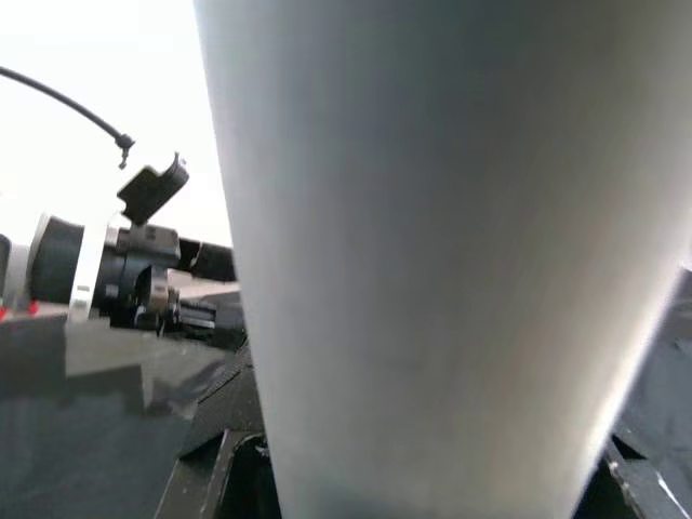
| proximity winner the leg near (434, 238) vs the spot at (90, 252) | the leg near (434, 238) |
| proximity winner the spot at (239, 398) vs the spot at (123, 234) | the spot at (239, 398) |
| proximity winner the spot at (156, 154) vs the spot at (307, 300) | the spot at (307, 300) |
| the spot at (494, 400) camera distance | 50 mm |
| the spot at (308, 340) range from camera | 54 mm |
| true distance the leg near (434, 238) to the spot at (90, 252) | 234 mm |
